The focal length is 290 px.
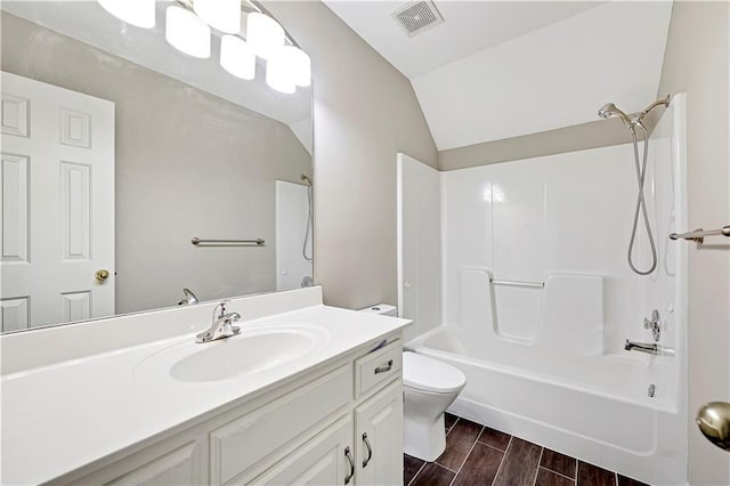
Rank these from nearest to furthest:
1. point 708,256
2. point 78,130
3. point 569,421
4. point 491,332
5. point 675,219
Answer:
1. point 78,130
2. point 708,256
3. point 675,219
4. point 569,421
5. point 491,332

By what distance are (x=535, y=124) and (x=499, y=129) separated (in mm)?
264

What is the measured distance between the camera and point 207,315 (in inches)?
42.2

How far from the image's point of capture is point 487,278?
2.54m

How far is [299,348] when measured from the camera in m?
1.05

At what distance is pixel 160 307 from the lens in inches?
38.7

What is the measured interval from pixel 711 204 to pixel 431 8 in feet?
5.14

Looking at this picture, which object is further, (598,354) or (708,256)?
(598,354)

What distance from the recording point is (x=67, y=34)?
835 millimetres

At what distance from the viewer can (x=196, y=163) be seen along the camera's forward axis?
110cm

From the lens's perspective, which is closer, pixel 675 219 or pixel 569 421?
pixel 675 219

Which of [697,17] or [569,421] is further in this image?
[569,421]

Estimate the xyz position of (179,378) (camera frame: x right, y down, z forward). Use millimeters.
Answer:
(-517, 377, 822)

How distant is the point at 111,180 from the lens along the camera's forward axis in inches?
35.2

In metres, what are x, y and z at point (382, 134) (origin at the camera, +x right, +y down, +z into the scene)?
(0.12, -0.74, 2.02)

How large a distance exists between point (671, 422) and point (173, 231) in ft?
7.53

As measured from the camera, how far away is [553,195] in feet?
7.56

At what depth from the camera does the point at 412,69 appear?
2215 millimetres

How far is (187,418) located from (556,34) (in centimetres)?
251

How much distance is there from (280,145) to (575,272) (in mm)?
2266

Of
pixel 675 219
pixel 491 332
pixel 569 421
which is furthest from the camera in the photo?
pixel 491 332

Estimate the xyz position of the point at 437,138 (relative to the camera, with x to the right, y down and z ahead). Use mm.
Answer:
(668, -963, 2719)

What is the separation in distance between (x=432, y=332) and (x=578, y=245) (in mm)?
1295
